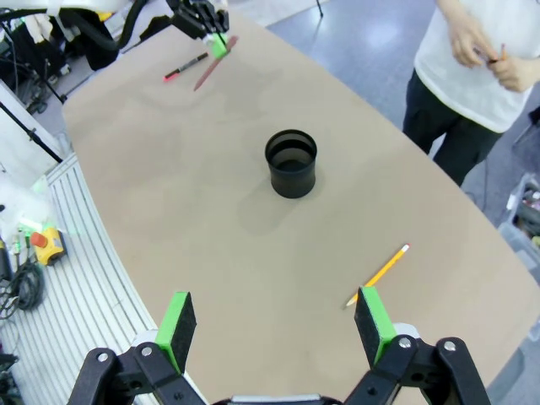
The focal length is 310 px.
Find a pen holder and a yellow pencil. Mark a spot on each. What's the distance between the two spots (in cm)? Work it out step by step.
Pen holder: at (291, 149), depth ≈ 52.9 cm
Yellow pencil: at (403, 249), depth ≈ 48.9 cm
Offset across the image ≈ 25.7 cm
Depth offset = 52.9 - 48.9 = 4.0 cm
Total distance = sqrt(offset across the image^2 + depth offset^2) = sqrt(25.7^2 + 4.0^2) = 26.0 cm
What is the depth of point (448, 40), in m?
0.539
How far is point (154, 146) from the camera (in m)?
0.630
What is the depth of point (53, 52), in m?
2.004
